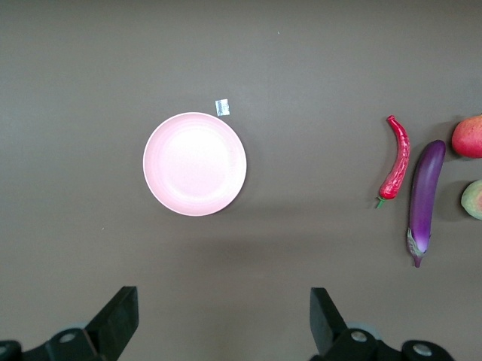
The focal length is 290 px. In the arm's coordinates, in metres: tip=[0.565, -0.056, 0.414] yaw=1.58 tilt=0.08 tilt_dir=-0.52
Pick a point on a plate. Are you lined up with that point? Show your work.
Plate: at (194, 156)
Where the gripper would land: (246, 182)
Gap right in the picture ≈ -0.099 m
Gap up in the picture ≈ 0.055 m
Picture right, in the arm's axes = (cos(yaw), sin(yaw)) = (cos(1.58), sin(1.58)) = (-0.009, 1.000)
Picture up, in the arm's axes = (-sin(yaw), cos(yaw)) = (-1.000, -0.009)
Move = gap right × picture right + gap up × picture up = -0.099 × (-0.009, 1.000) + 0.055 × (-1.000, -0.009) = (-0.054, -0.099) m
New position = tip + move = (0.565, -0.056) + (-0.054, -0.099) = (0.511, -0.155) m
Distance to move = √((-0.054)² + (-0.099)²) = 0.113 m
Lined up (within 0.02 m)? 0.113 ≥ 0.02, so no
